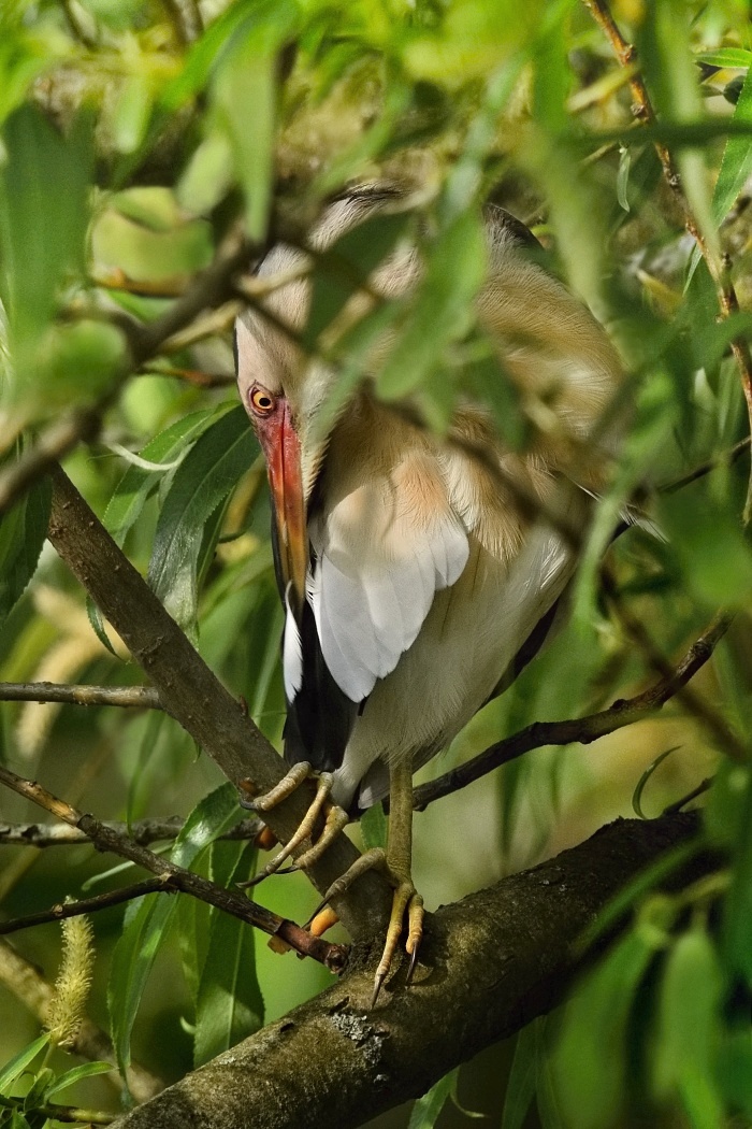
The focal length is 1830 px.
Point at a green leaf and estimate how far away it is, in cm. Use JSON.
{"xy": [159, 920], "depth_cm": 47.3}
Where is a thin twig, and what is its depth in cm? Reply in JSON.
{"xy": [577, 725], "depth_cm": 45.9}
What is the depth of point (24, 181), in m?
0.308
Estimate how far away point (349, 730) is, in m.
0.536
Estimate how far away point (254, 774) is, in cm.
41.2
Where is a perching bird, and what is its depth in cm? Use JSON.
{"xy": [417, 531], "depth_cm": 47.6}
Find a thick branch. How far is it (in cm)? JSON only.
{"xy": [196, 691], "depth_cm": 39.9}
